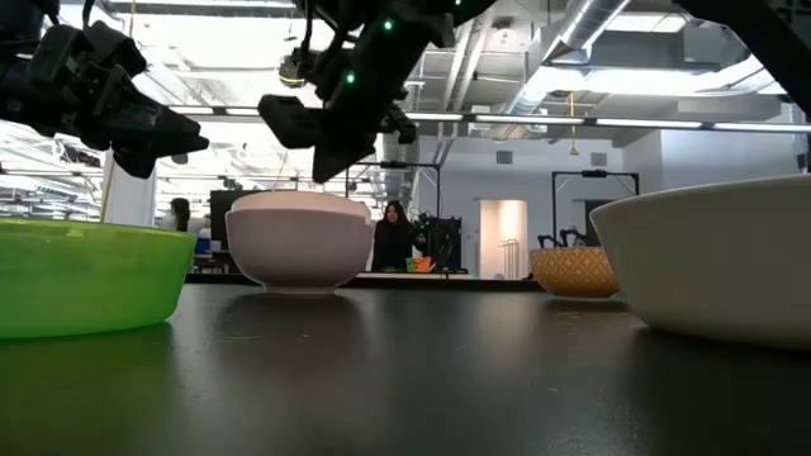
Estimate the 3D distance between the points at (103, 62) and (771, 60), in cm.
63.0
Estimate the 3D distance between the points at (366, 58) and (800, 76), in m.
0.39
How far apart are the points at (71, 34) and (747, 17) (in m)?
0.58
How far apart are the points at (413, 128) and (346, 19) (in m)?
0.14
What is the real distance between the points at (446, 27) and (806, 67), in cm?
32.5
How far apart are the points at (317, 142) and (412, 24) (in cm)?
12.9
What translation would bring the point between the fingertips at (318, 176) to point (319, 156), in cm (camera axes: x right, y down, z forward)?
0.8, -1.8, -3.0
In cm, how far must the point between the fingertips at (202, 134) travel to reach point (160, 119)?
3.9
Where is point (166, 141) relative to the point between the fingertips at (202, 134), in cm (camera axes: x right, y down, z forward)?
-3.9, 0.5, 0.6
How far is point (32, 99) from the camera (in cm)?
36.2
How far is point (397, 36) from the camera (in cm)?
34.8
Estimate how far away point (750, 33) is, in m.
0.39
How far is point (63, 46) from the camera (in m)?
0.31
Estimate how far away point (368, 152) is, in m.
0.45
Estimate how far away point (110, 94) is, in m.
0.36
